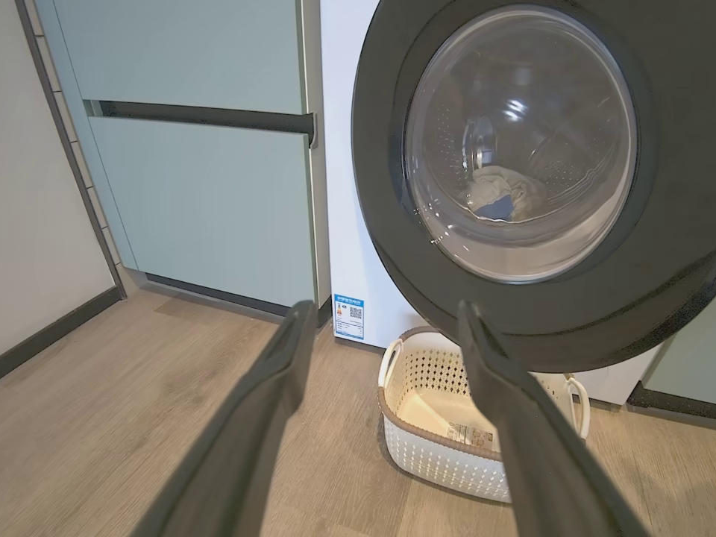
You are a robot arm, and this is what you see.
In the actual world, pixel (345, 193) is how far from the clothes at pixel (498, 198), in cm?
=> 24.9 cm
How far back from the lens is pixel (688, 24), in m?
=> 0.211 m
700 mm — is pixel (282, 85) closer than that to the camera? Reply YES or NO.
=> YES
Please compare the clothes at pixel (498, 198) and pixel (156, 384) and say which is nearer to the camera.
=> The clothes at pixel (498, 198)
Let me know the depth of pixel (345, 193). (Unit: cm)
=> 62.4 cm
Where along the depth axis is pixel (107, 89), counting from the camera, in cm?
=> 70.0 cm
